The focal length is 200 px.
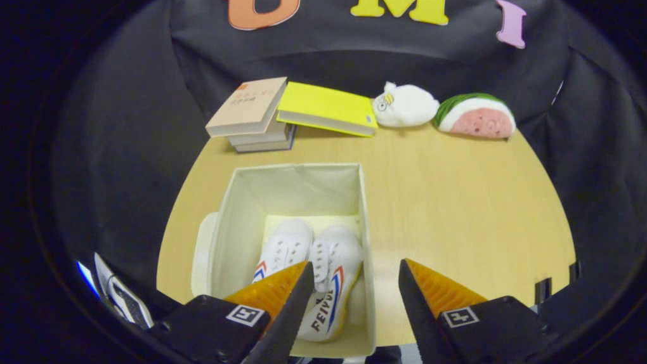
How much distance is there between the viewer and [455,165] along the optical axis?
1.461 ft

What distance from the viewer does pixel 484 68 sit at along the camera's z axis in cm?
46.4

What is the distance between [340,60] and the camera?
0.576 metres

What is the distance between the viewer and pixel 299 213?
0.401 metres

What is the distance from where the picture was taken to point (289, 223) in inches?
14.67

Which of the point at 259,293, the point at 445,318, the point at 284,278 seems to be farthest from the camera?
the point at 284,278

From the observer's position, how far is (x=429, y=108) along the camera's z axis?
47.6cm

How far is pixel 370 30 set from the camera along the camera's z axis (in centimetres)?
46.3

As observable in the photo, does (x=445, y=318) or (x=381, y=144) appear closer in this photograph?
(x=445, y=318)

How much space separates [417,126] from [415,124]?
0.193 ft

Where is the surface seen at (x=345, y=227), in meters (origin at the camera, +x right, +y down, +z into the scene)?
(0.037, 0.094, 0.355)

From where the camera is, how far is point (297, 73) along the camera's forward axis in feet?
2.083

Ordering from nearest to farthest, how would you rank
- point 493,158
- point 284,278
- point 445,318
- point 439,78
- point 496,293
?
point 445,318 < point 284,278 < point 496,293 < point 493,158 < point 439,78

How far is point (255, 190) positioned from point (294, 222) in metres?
0.100

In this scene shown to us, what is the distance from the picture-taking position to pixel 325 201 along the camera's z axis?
0.356 meters

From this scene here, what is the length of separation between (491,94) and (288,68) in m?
0.818

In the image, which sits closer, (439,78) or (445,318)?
(445,318)

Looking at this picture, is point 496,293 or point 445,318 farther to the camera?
point 496,293

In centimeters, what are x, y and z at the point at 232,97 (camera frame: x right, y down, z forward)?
(-29.3, -29.1, 53.3)

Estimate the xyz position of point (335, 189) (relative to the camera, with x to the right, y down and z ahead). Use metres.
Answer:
(0.019, 0.014, 0.325)

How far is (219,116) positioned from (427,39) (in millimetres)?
694

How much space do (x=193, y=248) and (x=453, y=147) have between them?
74.6 centimetres

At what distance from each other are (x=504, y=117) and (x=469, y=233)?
0.424 meters
